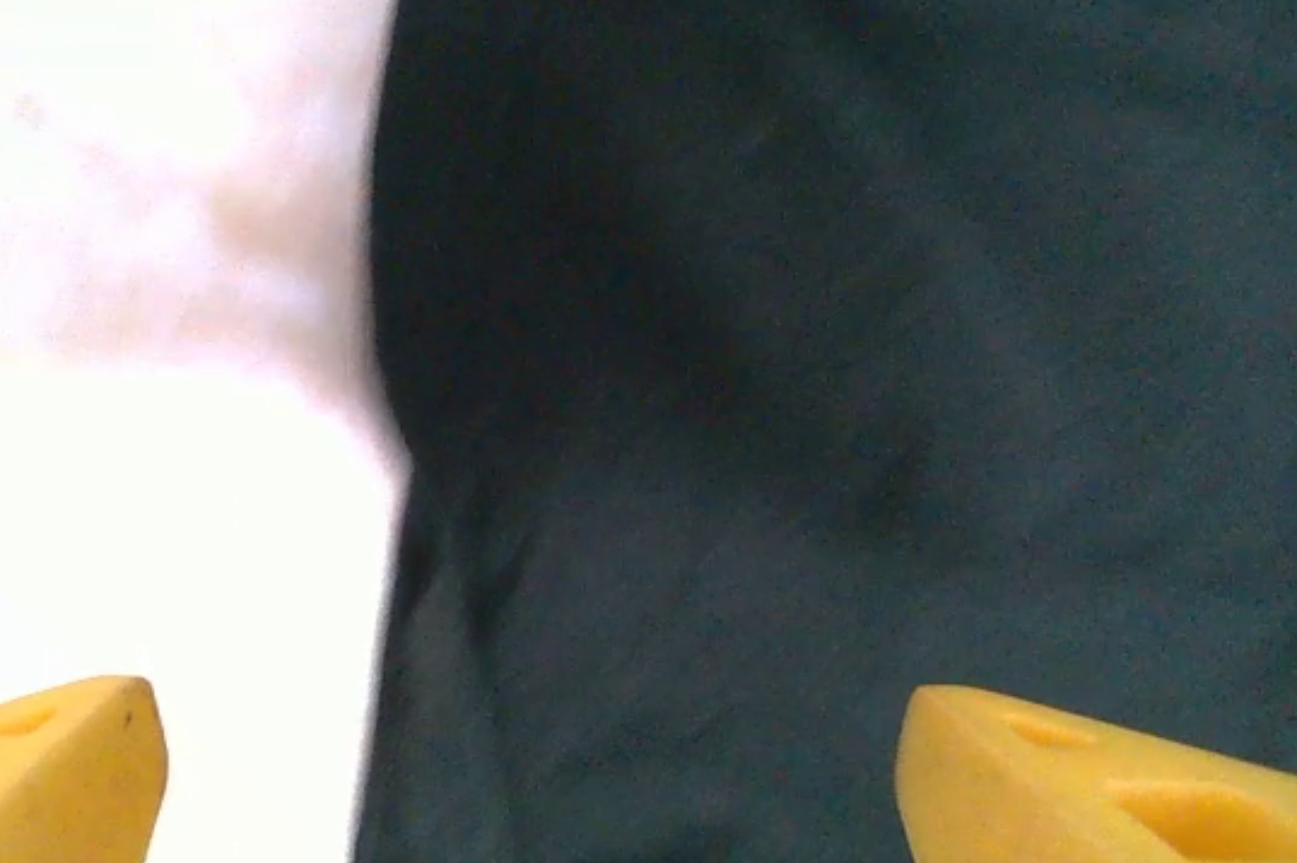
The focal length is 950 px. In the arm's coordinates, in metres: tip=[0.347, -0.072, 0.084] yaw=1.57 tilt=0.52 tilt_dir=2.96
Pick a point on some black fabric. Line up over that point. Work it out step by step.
Black fabric: at (842, 292)
Going straight down, the gripper lands at: (490, 604)
Offset right in the picture ≈ 0.062 m
Offset up in the picture ≈ 0.055 m
Picture right, in the arm's axes = (cos(yaw), sin(yaw)) = (cos(1.57), sin(1.57)) = (0.001, 1.000)
Picture up, in the arm's axes = (-sin(yaw), cos(yaw)) = (-1.000, 0.001)
Move = offset right × picture right + offset up × picture up = 0.062 × (0.001, 1.000) + 0.055 × (-1.000, 0.001) = (-0.055, 0.062) m
Goal = tip + move = (0.347, -0.072) + (-0.055, 0.062) = (0.292, -0.010) m
Distance to move = √((-0.055)² + 0.062²) = 0.083 m
Lined up before the move (within 0.02 m)? 0.083 ≥ 0.02, so no
